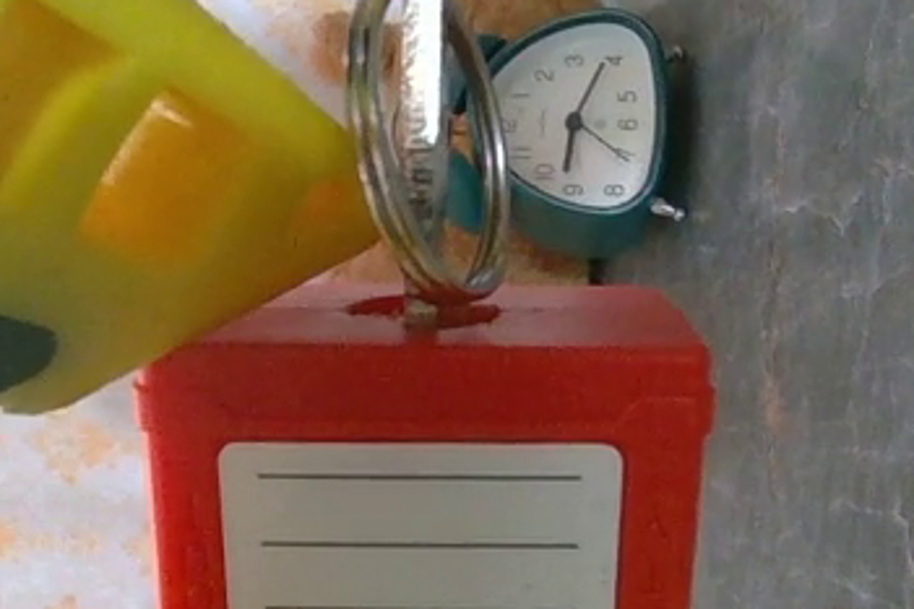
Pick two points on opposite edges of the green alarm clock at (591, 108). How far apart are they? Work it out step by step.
Actual size ~ 9.4 cm
Edges: (575, 16), (616, 254)
Apparent size = sqrt((616 - 575)**2 + (254 - 16)**2) = 242 px
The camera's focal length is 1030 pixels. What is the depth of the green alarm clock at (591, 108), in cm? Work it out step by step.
Depth = focal length * actual size / apparent size = 1030 * 9.4 / 242 = 40.0 cm
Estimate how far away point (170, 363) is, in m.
0.067
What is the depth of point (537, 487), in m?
0.068
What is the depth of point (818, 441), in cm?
28.6
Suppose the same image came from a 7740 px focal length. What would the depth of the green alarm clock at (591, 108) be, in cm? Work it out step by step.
Depth = focal length * actual size / apparent size = 7740 * 9.4 / 242 = 300.6 cm
